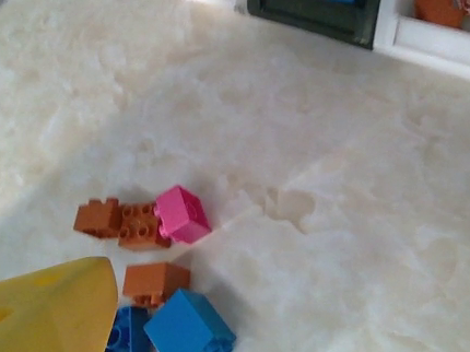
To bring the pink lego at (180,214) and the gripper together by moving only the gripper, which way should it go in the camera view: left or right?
left

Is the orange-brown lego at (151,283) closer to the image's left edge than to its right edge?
yes

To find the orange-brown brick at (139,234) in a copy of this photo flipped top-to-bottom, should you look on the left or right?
left

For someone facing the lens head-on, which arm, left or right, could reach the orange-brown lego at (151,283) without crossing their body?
right

